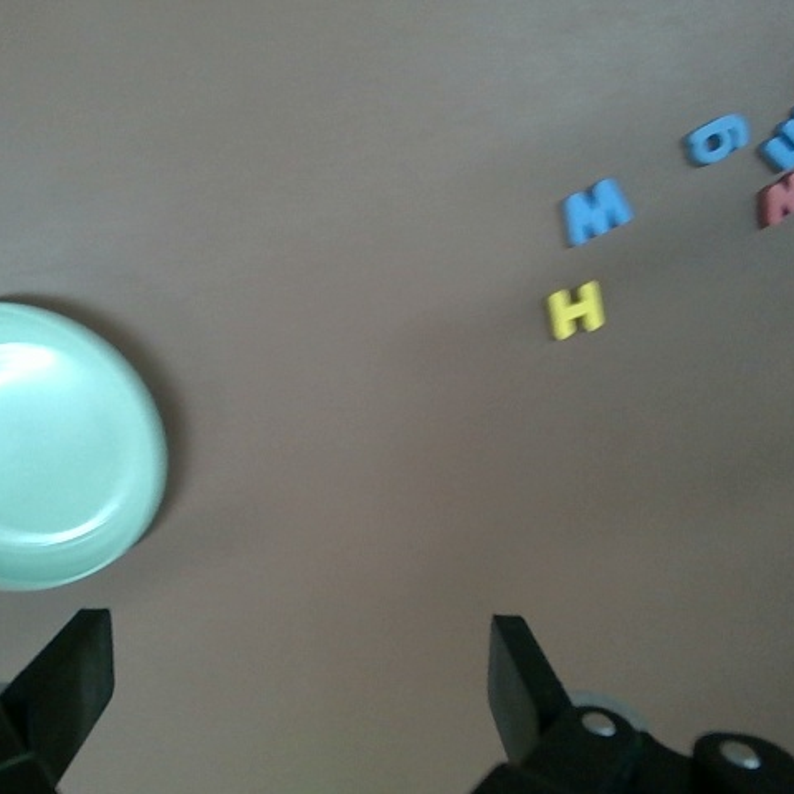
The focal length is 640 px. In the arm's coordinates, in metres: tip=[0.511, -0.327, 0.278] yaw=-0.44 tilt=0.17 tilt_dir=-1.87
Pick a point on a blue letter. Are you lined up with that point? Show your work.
Blue letter: at (596, 210)
Where the gripper would land: (316, 391)
Error right in the picture ≈ 0.183 m
Error up in the picture ≈ 0.116 m
Picture right, in the arm's axes = (cos(yaw), sin(yaw)) = (cos(-0.44), sin(-0.44)) = (0.905, -0.426)
Picture up, in the arm's axes = (-sin(yaw), cos(yaw)) = (0.426, 0.905)
Move = error right · picture right + error up · picture up = 0.183 · (0.905, -0.426) + 0.116 · (0.426, 0.905) = (0.215, 0.027) m
New position = tip + move = (0.511, -0.327) + (0.215, 0.027) = (0.726, -0.300) m
Length of the move = √(0.215² + 0.027²) = 0.217 m
Lined up (within 0.02 m)? 0.217 ≥ 0.02, so no
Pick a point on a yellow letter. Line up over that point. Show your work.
Yellow letter: at (563, 310)
Where the gripper would land: (316, 391)
Error right in the picture ≈ 0.165 m
Error up in the picture ≈ 0.052 m
Picture right, in the arm's axes = (cos(yaw), sin(yaw)) = (cos(-0.44), sin(-0.44)) = (0.905, -0.426)
Picture up, in the arm's axes = (-sin(yaw), cos(yaw)) = (0.426, 0.905)
Move = error right · picture right + error up · picture up = 0.165 · (0.905, -0.426) + 0.052 · (0.426, 0.905) = (0.171, -0.023) m
New position = tip + move = (0.511, -0.327) + (0.171, -0.023) = (0.682, -0.350) m
Length of the move = √(0.171² + (-0.023)²) = 0.173 m
Lined up to begin with (within 0.02 m)? 0.173 ≥ 0.02, so no
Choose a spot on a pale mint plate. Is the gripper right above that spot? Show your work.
Pale mint plate: at (9, 454)
Where the gripper would land: (316, 391)
Error right in the picture ≈ -0.215 m
Error up in the picture ≈ -0.038 m
Picture right, in the arm's axes = (cos(yaw), sin(yaw)) = (cos(-0.44), sin(-0.44)) = (0.905, -0.426)
Picture up, in the arm's axes = (-sin(yaw), cos(yaw)) = (0.426, 0.905)
Move = error right · picture right + error up · picture up = -0.215 · (0.905, -0.426) + (-0.038) · (0.426, 0.905) = (-0.211, 0.057) m
New position = tip + move = (0.511, -0.327) + (-0.211, 0.057) = (0.300, -0.270) m
Length of the move = √((-0.211)² + 0.057²) = 0.219 m
Lined up (within 0.02 m)? 0.219 ≥ 0.02, so no
